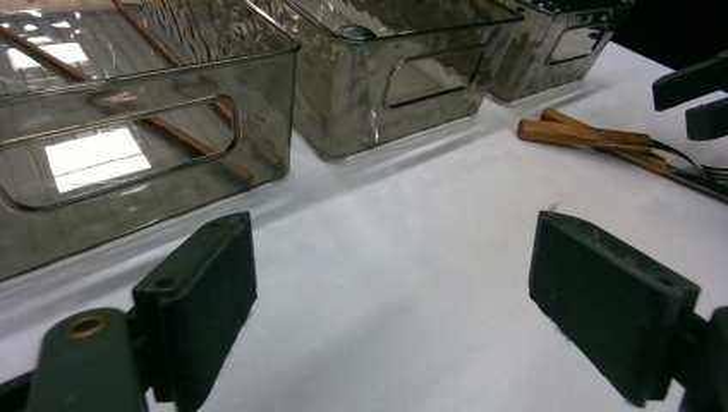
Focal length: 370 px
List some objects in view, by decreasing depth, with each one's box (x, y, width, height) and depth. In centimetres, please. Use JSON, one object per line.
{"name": "clear gray plastic bin", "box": [489, 0, 145, 103], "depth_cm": 30.1}
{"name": "wooden chopstick", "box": [112, 0, 173, 168], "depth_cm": 23.6}
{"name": "wooden chopstick", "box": [0, 26, 254, 158], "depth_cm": 21.7}
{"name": "clear gray plastic bin", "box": [254, 0, 268, 160], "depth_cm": 19.5}
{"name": "clear gray plastic bin", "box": [0, 0, 299, 280], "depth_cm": 13.1}

